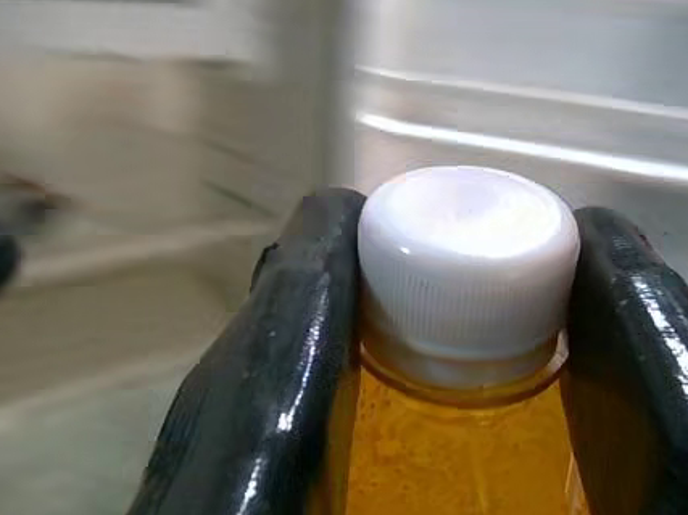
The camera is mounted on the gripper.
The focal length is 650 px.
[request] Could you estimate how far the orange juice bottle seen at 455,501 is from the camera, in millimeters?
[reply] 91
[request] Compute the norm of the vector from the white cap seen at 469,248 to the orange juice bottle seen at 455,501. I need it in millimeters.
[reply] 37
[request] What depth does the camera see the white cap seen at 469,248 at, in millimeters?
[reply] 76
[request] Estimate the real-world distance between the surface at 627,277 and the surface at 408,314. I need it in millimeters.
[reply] 26
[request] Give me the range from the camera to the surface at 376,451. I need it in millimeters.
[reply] 90
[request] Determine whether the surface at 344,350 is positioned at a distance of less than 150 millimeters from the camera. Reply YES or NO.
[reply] YES.
